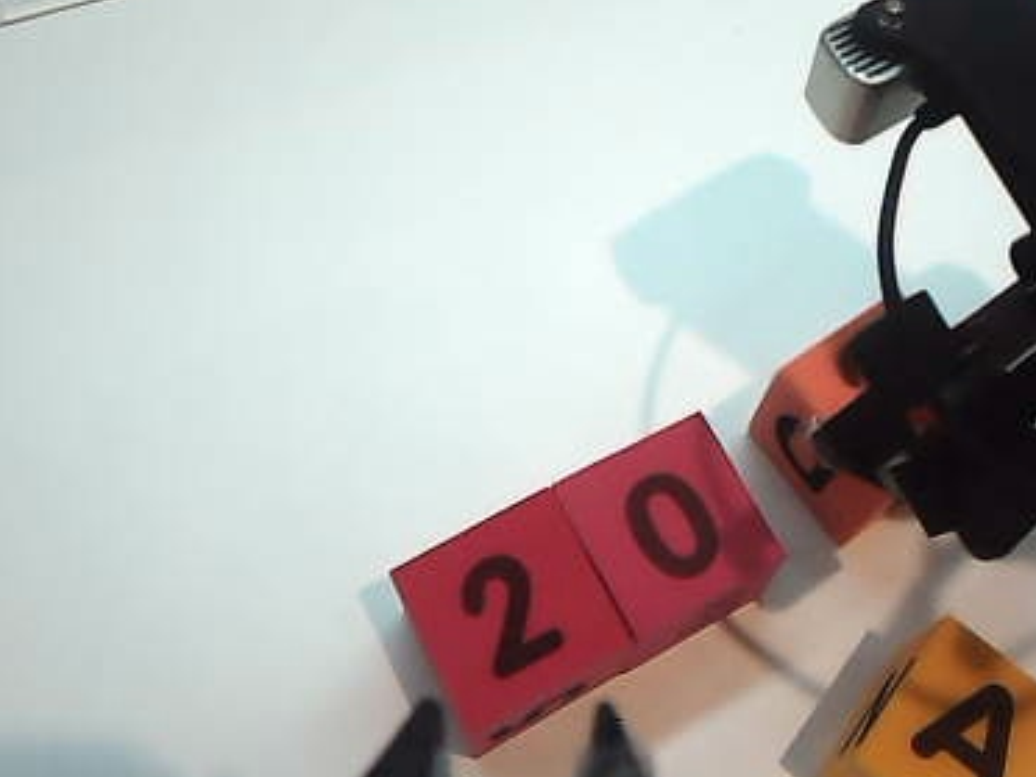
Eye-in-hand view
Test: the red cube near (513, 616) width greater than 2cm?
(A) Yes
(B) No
(A)
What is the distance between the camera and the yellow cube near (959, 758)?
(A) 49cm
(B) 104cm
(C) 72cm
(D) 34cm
(D)
